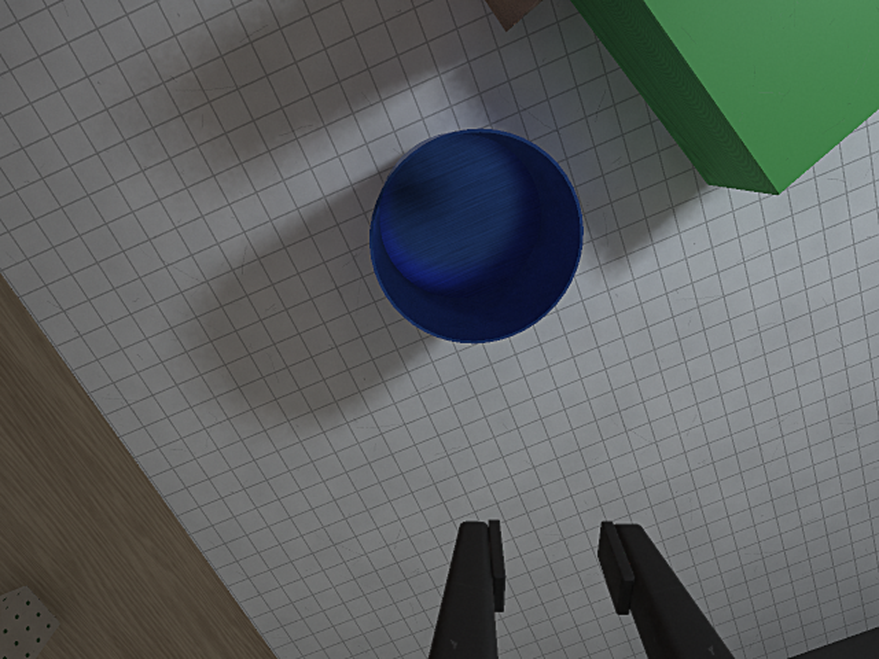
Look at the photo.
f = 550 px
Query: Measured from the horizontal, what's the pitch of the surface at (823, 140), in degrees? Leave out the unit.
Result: 0
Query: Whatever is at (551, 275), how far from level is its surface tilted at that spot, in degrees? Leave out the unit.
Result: 90
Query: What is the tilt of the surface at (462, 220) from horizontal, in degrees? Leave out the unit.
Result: 0
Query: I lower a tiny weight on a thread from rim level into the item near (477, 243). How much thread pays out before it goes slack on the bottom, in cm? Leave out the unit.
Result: 9.7
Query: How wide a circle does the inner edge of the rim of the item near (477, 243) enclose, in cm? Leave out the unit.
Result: 12.4
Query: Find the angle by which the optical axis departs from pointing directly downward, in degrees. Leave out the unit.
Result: 20
